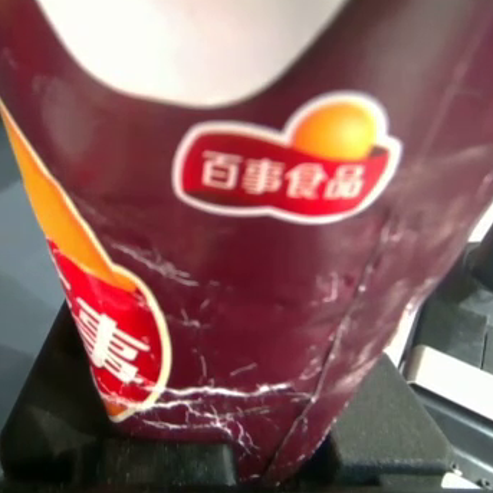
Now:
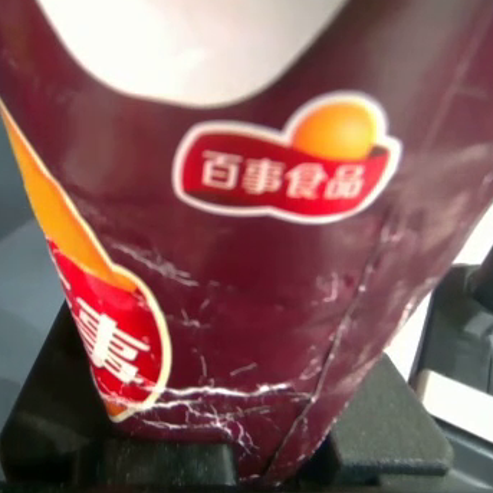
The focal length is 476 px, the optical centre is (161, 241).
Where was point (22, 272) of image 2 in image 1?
[16, 235]
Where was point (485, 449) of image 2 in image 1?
[477, 423]
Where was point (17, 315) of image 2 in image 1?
[11, 278]
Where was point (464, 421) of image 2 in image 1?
[459, 396]
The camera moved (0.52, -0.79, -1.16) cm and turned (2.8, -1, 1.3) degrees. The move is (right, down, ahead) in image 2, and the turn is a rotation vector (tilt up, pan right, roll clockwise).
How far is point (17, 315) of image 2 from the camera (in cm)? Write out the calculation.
Match in image 1: (11, 278)
Lens distortion: small
Without the rotation = (11, 278) rotated by (-2.8, 1, -1.3) degrees = (20, 305)
Shift in y = 305 - 315 = -10 px
Pixels from centre = 305 - 241 = 64 px
Depth = (focal length * move down - pixels from centre * move ahead) / shift = (476 * (-0.79) - 64 * (-1.16)) / (-10) = (-376.04 - (-74.24)) / (-10) = -301.8 / (-10) = 30.2 cm
